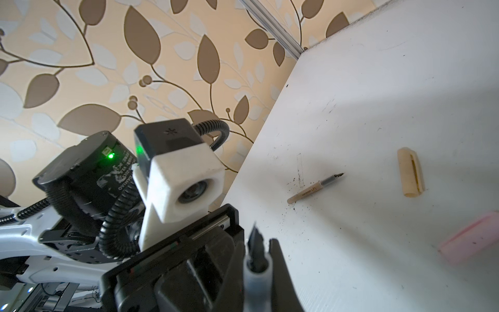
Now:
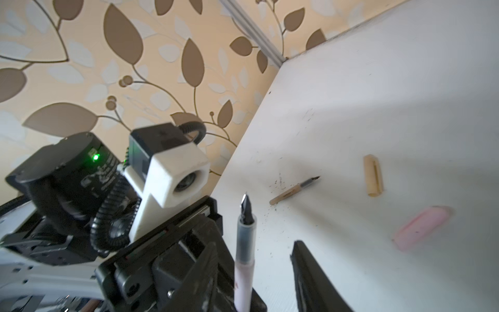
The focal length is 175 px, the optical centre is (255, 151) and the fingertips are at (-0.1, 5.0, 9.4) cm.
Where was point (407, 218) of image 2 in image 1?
[458, 225]
